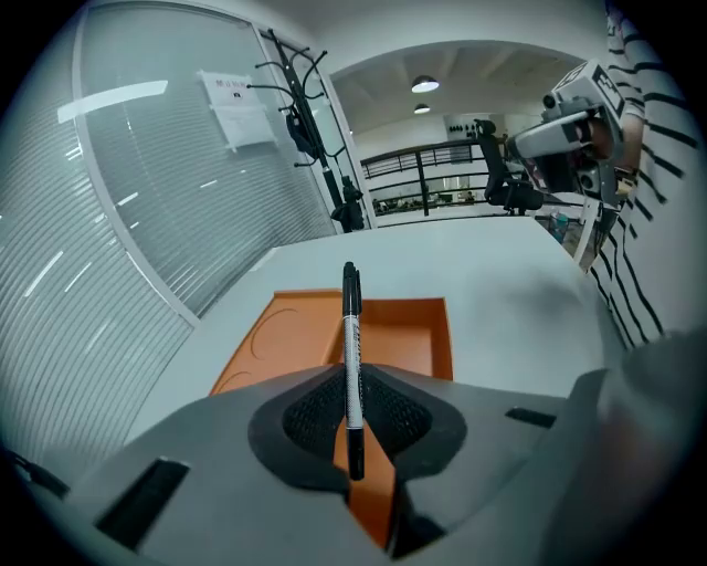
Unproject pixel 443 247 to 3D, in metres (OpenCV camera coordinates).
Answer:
(0.213, -0.085, 0.357)

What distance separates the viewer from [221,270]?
22.06 inches

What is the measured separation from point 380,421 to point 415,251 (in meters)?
0.361

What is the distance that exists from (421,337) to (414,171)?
2.812 metres

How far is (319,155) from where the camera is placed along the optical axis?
692mm

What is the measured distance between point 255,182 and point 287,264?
50.4 cm

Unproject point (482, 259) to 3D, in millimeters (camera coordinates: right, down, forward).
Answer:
(265, -49, 290)

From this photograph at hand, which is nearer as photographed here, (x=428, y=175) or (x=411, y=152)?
(x=411, y=152)

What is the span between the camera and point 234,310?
451mm

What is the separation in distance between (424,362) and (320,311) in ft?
0.487

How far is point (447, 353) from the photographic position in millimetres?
147

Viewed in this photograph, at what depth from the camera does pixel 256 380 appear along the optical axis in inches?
6.45

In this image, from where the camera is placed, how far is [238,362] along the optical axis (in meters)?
0.190

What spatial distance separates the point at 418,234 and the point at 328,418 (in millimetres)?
451

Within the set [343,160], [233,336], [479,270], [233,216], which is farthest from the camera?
[343,160]

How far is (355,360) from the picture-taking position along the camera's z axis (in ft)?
0.353

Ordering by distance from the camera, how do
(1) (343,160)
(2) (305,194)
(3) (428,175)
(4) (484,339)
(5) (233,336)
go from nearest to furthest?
(4) (484,339)
(5) (233,336)
(2) (305,194)
(1) (343,160)
(3) (428,175)

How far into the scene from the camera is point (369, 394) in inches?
3.78

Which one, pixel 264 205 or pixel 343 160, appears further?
pixel 343 160

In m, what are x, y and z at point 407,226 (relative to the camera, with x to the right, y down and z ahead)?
(0.169, -0.177, 0.488)

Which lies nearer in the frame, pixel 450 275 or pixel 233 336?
pixel 450 275

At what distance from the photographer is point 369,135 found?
2797 mm

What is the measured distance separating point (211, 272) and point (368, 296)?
604mm
